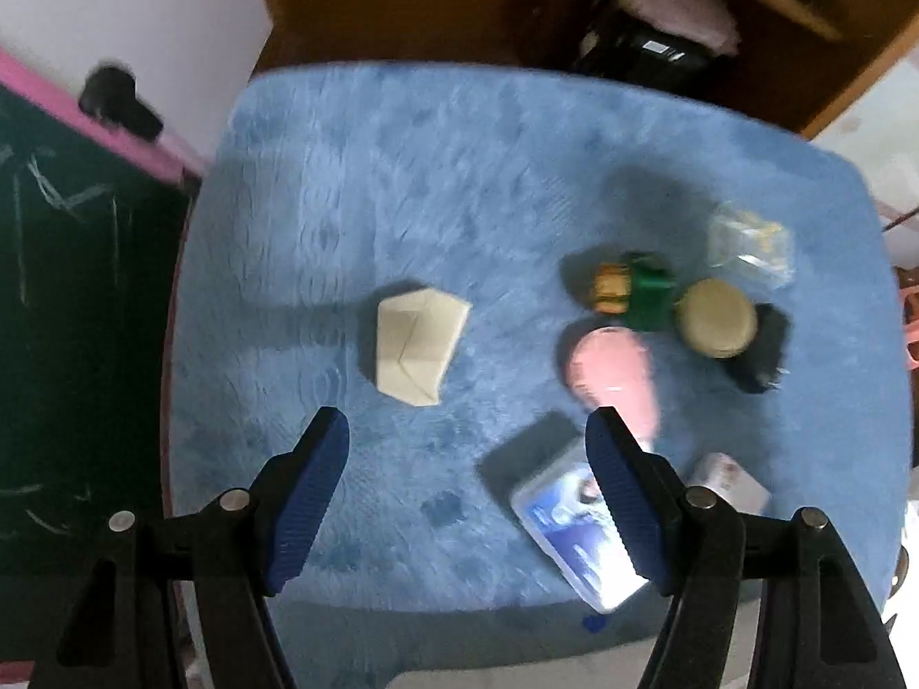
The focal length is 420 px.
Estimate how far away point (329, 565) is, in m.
0.194
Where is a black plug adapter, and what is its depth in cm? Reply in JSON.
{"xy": [761, 348], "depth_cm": 22.5}
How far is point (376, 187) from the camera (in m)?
0.252
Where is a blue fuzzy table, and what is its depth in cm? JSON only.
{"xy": [476, 190], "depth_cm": 25.6}
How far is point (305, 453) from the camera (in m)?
0.092
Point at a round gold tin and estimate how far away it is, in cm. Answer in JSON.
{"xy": [716, 317], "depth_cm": 23.3}
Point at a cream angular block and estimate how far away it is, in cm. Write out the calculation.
Position in the image: (418, 344)
Endpoints: (393, 398), (431, 288)
Span in the image = sqrt((431 - 393)^2 + (398 - 288)^2) = 116 px
True span ≈ 5.9 cm
Distance = focal length * true span / span in the image = 420 * 5.9 / 116 = 21.4 cm
